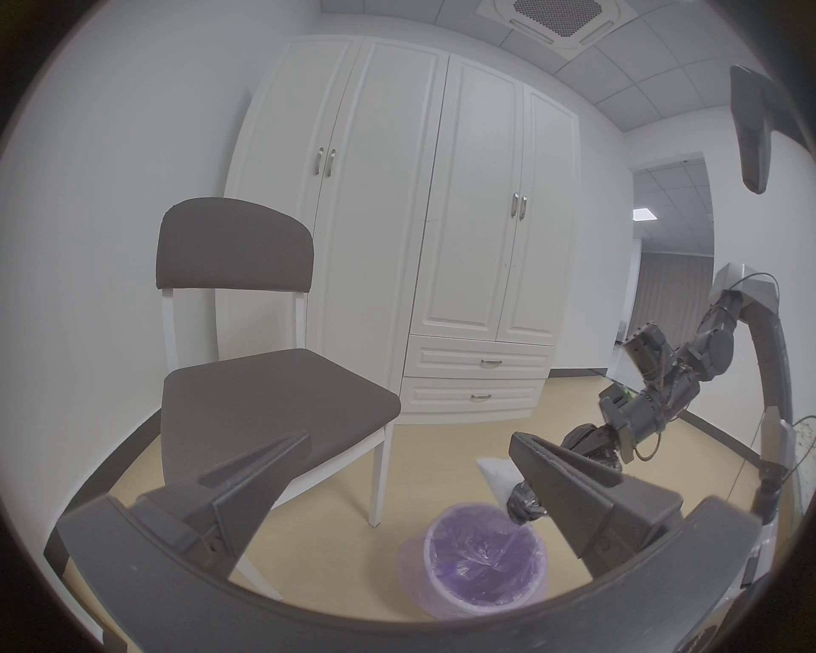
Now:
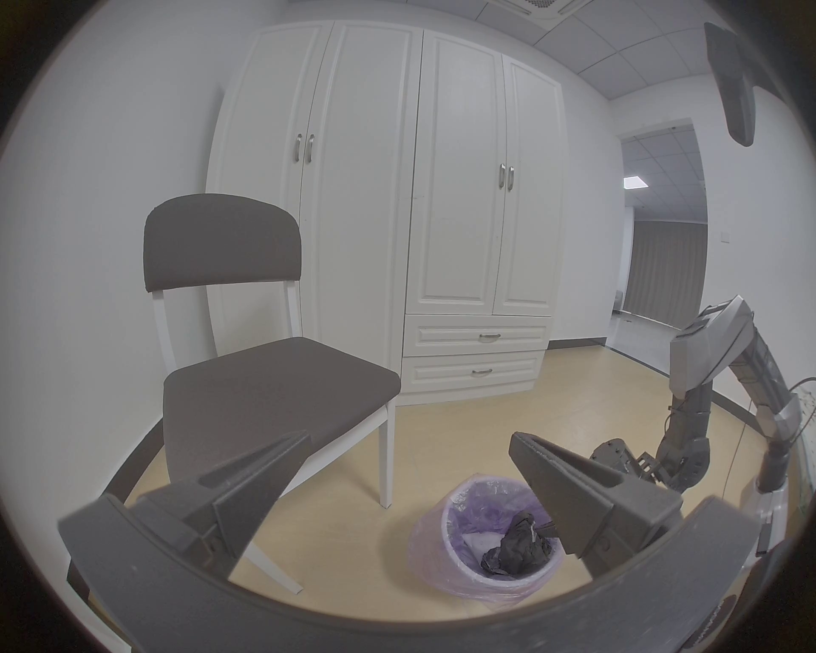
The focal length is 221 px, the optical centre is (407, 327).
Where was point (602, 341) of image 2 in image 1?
[603, 371]
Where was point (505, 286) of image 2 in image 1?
[510, 313]
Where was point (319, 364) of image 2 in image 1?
[321, 379]
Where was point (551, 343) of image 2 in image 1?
[552, 371]
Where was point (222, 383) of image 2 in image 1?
[224, 388]
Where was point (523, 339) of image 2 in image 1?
[524, 366]
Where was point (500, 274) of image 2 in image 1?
[505, 301]
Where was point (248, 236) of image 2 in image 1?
[262, 245]
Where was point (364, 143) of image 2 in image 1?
[383, 163]
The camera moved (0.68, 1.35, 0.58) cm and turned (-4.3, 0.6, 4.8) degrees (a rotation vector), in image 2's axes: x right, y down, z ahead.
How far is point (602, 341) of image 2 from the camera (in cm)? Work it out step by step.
In image 1: (603, 371)
Lens distortion: too large to triangulate
Estimated depth ≈ 200.8 cm
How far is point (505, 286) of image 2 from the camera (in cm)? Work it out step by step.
In image 1: (510, 313)
Lens distortion: small
With the camera's turn undone = (510, 313) rotated by (4.3, -0.6, -4.8) degrees = (506, 288)
Shift in y = 288 − 286 = 2 px, too small to triangulate
Estimated depth ≈ 92.6 cm
